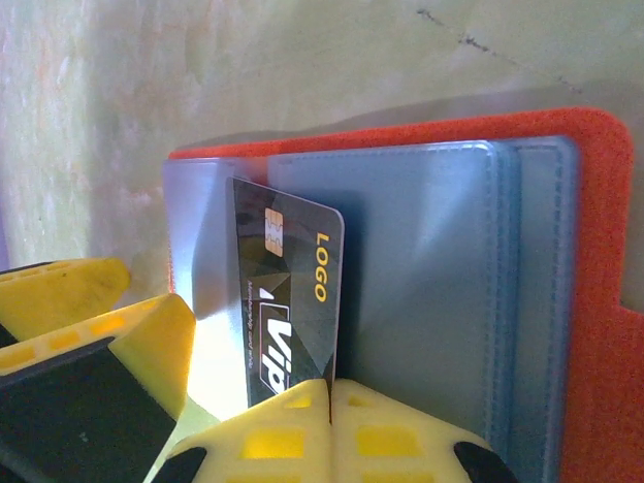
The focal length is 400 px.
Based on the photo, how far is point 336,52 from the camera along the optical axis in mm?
97

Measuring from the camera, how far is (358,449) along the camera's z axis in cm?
6.5

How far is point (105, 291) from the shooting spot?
0.663 ft

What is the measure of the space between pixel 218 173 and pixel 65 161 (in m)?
0.190

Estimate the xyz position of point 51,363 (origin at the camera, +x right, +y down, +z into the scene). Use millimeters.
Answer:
(-70, 32, 102)

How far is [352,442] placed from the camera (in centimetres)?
6.5

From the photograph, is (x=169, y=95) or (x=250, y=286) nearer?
(x=250, y=286)

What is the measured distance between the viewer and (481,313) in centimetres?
7.3

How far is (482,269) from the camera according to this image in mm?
71

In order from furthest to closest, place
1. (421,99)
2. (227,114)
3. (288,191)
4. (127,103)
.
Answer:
(127,103) > (227,114) > (288,191) > (421,99)

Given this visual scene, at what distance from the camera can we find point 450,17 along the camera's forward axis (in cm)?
7.7

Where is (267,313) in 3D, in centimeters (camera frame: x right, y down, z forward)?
(-1.6, 2.1, 11.6)

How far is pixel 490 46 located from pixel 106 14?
18.7 centimetres

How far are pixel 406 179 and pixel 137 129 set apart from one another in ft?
0.472

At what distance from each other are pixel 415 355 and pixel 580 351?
1.20 inches

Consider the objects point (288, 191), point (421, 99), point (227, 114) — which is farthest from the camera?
point (227, 114)

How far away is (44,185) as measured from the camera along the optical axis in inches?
11.96

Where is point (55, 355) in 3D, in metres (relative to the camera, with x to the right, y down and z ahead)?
(-0.072, 0.031, 0.107)

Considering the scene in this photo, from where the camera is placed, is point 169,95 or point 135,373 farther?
point 169,95

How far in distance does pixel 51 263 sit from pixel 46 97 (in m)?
0.141

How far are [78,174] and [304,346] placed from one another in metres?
0.212

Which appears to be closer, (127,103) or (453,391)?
(453,391)

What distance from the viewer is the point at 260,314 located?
0.119 meters
